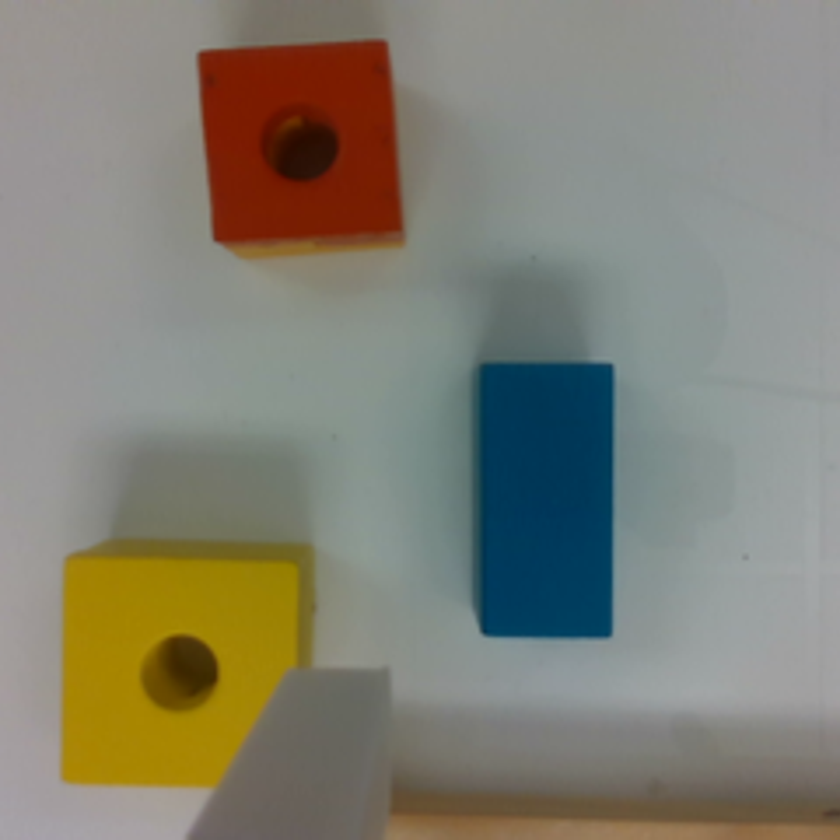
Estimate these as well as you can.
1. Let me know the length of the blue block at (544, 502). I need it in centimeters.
About 5.8cm
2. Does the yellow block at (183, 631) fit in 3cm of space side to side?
No
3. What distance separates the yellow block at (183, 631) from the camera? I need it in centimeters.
About 23.0cm
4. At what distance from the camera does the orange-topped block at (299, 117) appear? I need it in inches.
About 9.3in
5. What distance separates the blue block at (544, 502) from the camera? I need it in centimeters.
About 23.0cm
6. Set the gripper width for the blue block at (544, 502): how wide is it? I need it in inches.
About 1.1in
